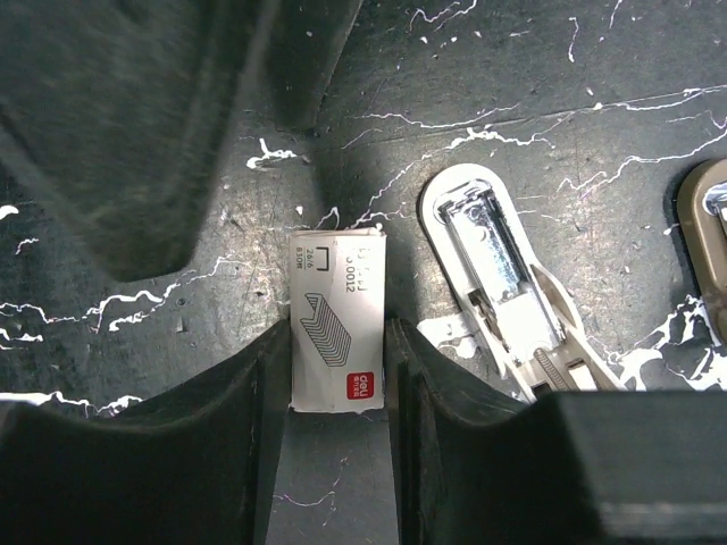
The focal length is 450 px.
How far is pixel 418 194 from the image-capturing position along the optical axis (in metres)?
0.146

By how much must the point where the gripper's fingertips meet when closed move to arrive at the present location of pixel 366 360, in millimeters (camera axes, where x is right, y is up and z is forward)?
(9, -8, -15)

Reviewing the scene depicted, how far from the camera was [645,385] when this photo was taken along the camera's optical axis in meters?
0.156

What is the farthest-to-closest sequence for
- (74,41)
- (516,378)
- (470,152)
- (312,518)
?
(312,518)
(470,152)
(516,378)
(74,41)

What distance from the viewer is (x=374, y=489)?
0.162 m

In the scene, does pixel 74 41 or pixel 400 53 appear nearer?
pixel 74 41

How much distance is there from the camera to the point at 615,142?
0.143m

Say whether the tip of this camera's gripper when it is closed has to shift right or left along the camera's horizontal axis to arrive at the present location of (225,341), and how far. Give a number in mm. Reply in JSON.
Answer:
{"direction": "left", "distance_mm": 40}

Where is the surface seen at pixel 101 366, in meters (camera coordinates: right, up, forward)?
(-0.092, -0.031, 0.156)

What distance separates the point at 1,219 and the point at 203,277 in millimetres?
70

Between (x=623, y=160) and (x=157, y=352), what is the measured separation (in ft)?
0.555

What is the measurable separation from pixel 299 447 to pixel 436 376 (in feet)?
0.288

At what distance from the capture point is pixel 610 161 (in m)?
0.144

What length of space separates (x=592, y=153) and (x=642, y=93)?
0.078 feet

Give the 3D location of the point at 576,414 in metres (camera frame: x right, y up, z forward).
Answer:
(0.016, -0.010, 0.033)

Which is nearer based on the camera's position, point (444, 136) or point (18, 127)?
point (18, 127)

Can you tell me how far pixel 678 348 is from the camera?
0.505 feet

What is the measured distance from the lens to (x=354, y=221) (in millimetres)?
148

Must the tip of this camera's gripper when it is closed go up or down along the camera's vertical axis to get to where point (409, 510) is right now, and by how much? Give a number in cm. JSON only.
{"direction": "down", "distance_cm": 3.2}

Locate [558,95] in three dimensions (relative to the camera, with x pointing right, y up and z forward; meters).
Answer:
(0.062, 0.058, 0.141)

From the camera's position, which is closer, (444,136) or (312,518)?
(444,136)

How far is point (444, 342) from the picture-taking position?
0.504ft

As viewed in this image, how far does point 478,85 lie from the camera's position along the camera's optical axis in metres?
0.141

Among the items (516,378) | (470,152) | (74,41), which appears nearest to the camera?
(74,41)

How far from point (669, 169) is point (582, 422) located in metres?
0.147

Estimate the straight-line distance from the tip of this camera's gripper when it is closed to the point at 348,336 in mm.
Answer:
17

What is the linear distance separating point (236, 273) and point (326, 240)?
0.131 ft
